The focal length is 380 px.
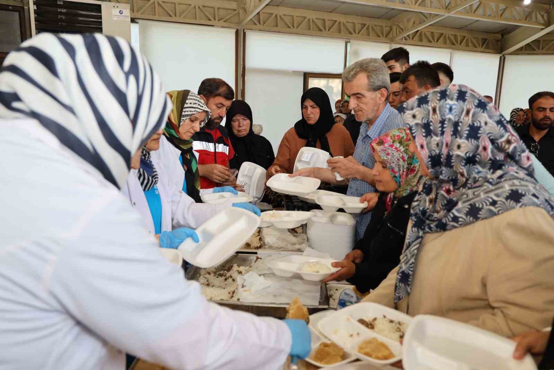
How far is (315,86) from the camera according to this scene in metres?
7.92

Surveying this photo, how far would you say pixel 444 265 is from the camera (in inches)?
39.4

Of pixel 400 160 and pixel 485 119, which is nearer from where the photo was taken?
pixel 485 119

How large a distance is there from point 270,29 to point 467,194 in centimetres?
687

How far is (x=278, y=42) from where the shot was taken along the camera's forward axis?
24.0 feet

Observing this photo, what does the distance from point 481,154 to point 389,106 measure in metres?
1.28

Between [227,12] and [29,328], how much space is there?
7258 mm

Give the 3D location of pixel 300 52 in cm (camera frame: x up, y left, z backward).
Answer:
(261, -46, -752)

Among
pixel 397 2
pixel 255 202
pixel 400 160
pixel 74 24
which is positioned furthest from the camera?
pixel 397 2

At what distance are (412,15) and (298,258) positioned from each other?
24.0 ft

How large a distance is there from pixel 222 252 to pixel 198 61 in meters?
6.02

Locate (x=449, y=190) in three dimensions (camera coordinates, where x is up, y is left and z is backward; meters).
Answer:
(-0.02, -0.47, -1.04)

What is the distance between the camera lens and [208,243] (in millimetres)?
1534

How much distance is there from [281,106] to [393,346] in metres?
7.01

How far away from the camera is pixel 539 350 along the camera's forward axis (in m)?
0.74

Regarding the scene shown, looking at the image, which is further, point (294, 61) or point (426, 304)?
point (294, 61)

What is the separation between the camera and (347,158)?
7.09 feet

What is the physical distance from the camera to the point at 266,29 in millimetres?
7148

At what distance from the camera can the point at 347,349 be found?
895 millimetres

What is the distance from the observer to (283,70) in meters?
7.49

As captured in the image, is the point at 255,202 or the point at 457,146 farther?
the point at 255,202

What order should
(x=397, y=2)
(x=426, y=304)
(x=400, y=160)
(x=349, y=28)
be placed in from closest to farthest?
1. (x=426, y=304)
2. (x=400, y=160)
3. (x=397, y=2)
4. (x=349, y=28)

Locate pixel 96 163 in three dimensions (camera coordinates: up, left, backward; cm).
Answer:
(3, 29, -60)
